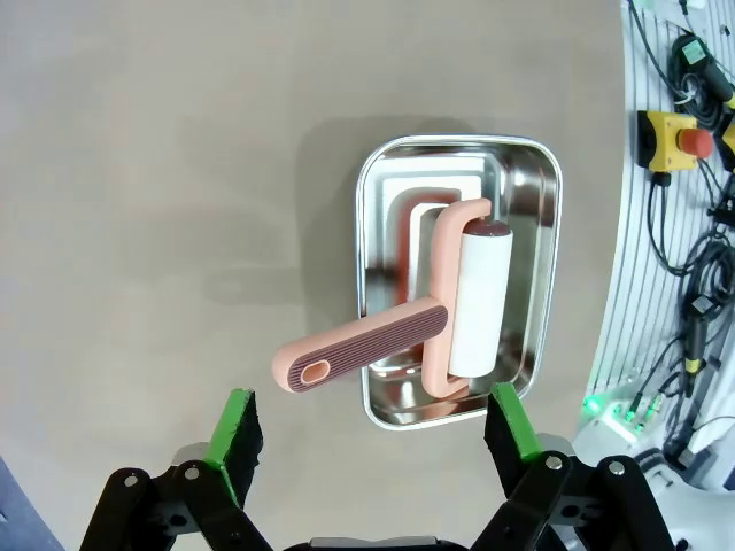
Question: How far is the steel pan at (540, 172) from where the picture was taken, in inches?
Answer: 9.2 in or so.

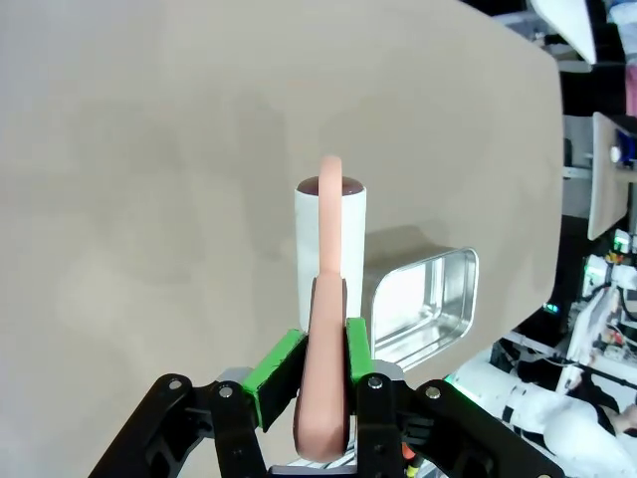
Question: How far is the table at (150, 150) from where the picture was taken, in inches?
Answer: 10.2 in or so.

